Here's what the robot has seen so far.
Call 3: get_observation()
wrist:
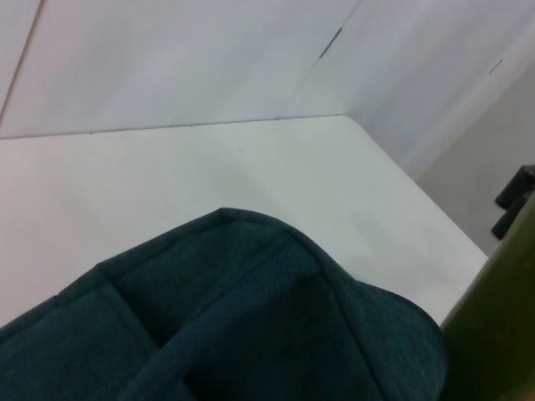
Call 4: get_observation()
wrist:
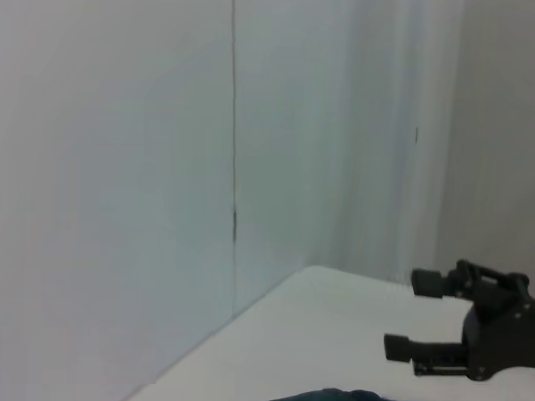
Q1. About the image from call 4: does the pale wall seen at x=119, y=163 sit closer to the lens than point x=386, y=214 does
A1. yep

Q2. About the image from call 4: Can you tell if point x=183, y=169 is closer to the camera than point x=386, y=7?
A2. yep

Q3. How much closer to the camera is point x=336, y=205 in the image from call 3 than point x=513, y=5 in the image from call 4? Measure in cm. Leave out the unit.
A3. 78.7

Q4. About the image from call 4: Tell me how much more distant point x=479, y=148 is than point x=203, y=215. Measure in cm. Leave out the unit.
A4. 96.1

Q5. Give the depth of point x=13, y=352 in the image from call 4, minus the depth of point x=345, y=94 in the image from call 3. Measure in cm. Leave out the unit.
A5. -41.8

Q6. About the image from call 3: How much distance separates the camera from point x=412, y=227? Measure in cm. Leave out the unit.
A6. 74.9

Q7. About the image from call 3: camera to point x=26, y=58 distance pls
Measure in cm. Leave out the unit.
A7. 38.9

